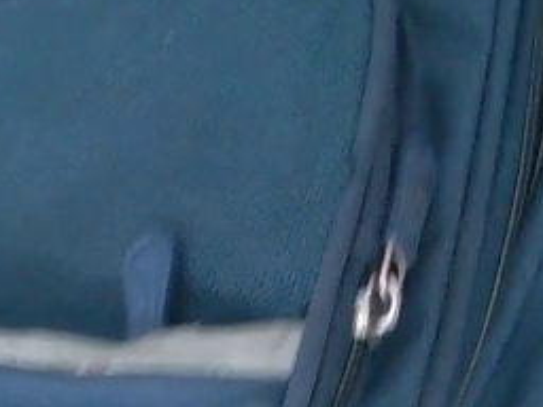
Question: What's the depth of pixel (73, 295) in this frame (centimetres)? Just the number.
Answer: 19.3

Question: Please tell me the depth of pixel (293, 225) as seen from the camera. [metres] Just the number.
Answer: 0.168

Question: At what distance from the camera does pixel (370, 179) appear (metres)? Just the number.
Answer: 0.168

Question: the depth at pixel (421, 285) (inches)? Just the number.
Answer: 6.9

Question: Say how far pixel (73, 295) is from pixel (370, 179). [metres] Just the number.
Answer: 0.075

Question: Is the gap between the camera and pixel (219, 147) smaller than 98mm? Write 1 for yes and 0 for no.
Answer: 0

